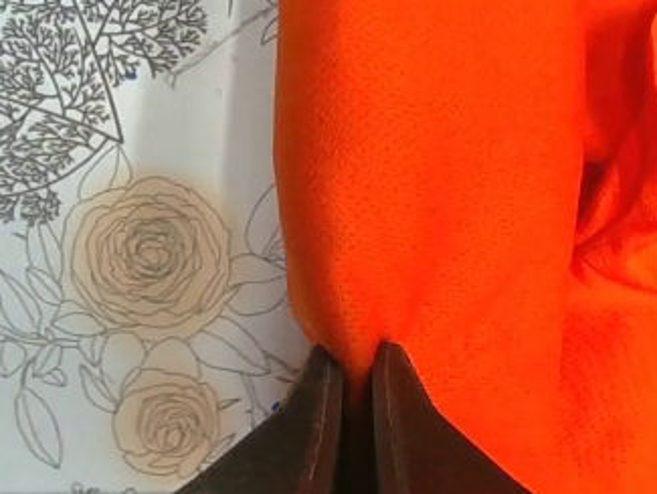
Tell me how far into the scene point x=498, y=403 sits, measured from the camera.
0.170 m.
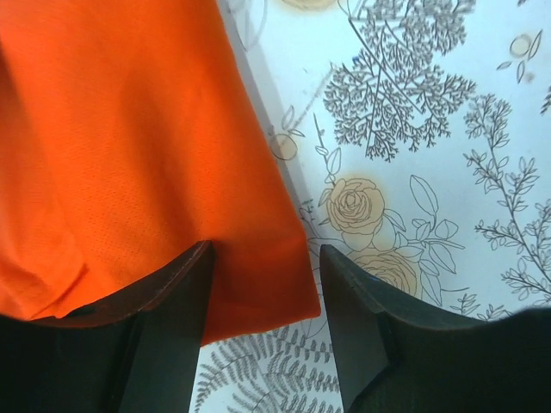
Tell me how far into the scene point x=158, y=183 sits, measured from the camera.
0.145 m.
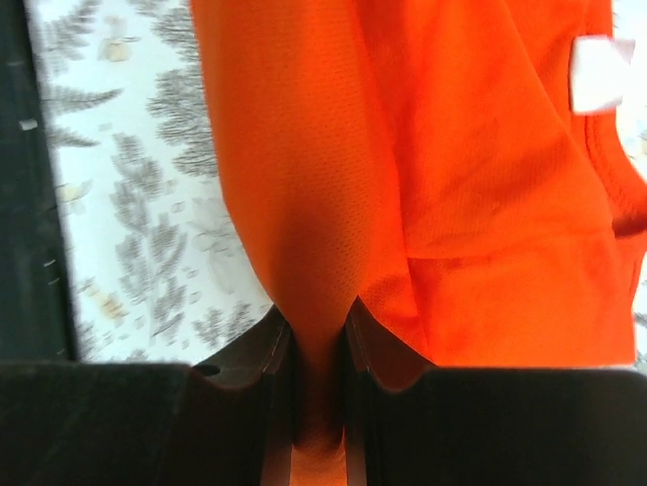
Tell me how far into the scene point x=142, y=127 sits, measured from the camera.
0.182 m.
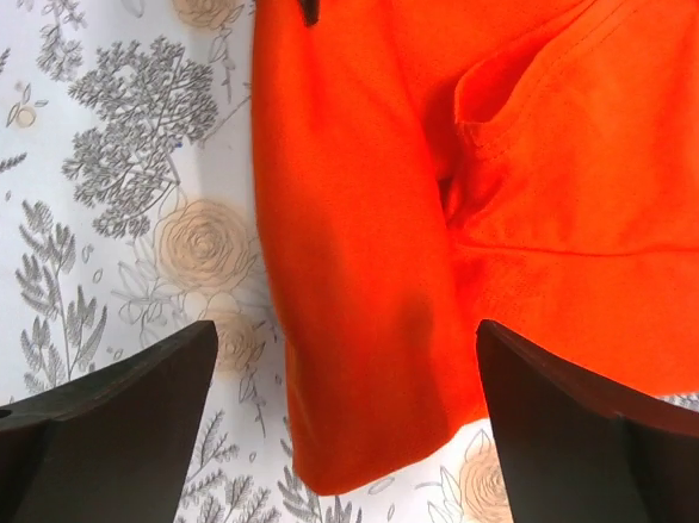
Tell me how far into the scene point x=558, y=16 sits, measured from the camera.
0.188 m.
